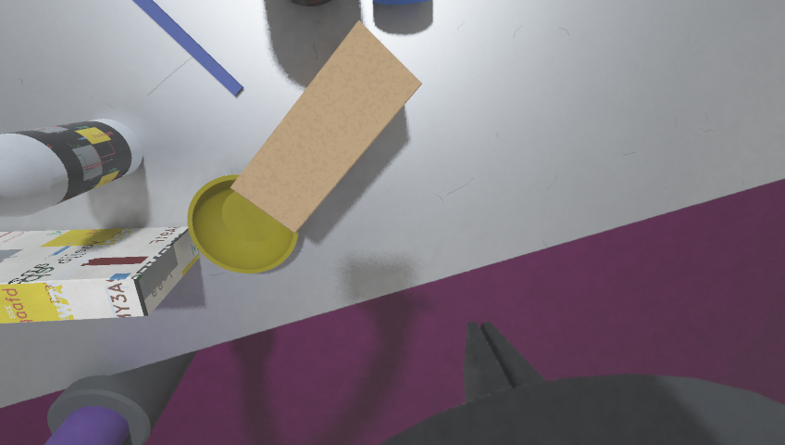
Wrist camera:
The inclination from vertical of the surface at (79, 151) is 0 degrees.
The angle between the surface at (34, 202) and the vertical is 18 degrees.
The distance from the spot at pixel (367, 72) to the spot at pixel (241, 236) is 18.9 centimeters.
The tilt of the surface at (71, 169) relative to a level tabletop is 90 degrees.
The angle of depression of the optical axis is 68 degrees.
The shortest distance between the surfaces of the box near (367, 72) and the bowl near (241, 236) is 0.5 centimeters.
